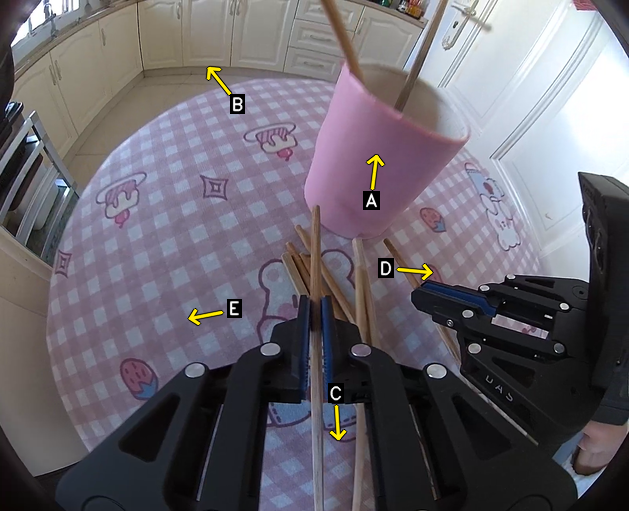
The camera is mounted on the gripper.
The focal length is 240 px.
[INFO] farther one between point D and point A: point D
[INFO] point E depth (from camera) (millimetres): 135
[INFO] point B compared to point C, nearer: point C
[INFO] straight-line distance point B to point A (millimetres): 1934
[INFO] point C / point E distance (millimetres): 121
